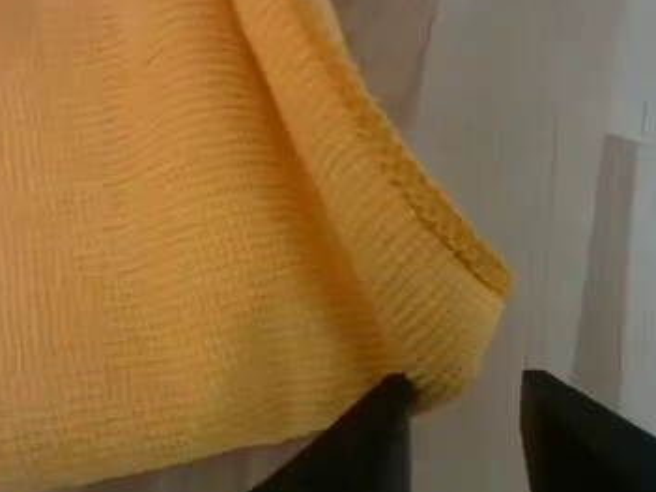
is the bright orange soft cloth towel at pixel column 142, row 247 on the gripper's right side No.
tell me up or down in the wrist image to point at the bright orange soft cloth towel Up.
